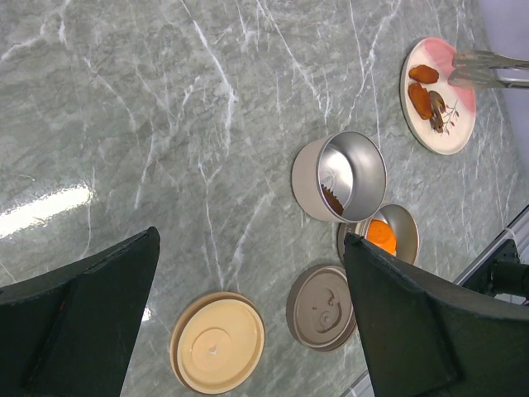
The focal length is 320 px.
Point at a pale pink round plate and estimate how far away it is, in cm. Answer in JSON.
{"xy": [434, 53], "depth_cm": 57.8}
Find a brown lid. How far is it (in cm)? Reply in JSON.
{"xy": [320, 314], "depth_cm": 44.1}
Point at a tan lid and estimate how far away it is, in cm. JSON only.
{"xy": [217, 341], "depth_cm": 36.7}
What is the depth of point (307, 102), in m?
0.45
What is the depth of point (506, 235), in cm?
69.0
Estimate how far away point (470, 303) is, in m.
0.07
